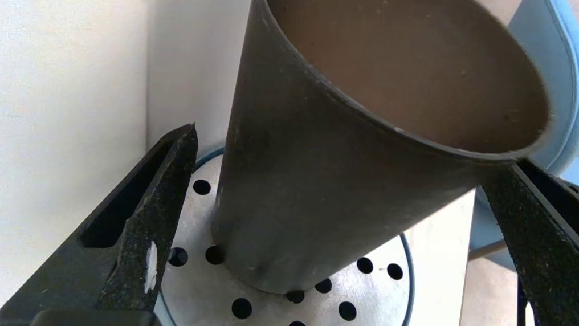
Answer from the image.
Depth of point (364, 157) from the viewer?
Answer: 0.068 m
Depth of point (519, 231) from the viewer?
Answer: 0.089 m
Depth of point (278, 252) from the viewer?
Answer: 0.117 m
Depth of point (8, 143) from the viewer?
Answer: 0.081 m
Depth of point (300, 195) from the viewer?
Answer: 0.087 m
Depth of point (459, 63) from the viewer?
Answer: 0.110 m
